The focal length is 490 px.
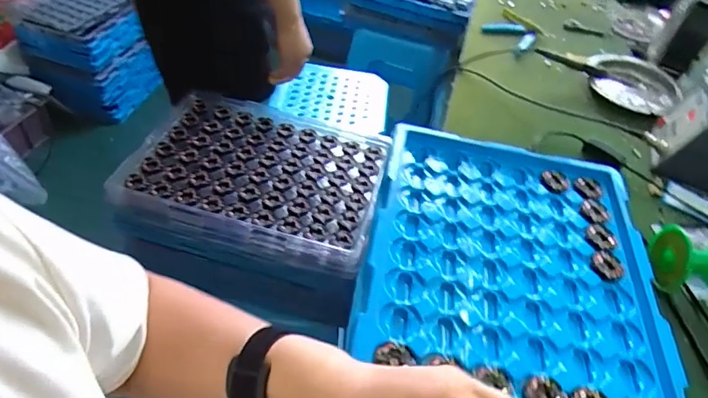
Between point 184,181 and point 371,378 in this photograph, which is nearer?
point 371,378

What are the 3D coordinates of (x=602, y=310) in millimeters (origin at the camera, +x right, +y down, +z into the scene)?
(229, 103, 450)

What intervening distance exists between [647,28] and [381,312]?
3.053ft

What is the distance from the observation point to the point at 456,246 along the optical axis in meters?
0.483

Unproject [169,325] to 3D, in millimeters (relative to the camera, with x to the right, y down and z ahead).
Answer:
(-143, 99, 379)

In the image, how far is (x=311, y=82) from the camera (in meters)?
1.280

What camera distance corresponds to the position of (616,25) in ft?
3.290

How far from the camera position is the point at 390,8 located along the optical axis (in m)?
1.450

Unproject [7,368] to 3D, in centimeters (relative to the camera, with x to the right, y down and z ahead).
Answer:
(-14.9, 7.3, 21.0)

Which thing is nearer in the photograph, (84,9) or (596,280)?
(596,280)

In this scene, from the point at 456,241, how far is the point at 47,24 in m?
1.657

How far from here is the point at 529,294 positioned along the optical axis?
451 millimetres

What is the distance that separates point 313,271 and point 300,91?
70.4 cm

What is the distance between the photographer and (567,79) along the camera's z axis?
0.799 m

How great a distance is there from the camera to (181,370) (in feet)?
1.214

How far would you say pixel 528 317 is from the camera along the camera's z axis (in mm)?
433

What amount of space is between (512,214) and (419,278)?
0.486 feet

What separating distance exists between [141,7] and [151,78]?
1048 mm

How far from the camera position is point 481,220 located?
515 millimetres

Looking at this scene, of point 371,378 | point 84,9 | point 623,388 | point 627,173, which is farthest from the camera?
point 84,9

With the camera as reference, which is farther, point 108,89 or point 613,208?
point 108,89

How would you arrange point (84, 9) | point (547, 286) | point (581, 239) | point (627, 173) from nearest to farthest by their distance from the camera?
point (547, 286)
point (581, 239)
point (627, 173)
point (84, 9)
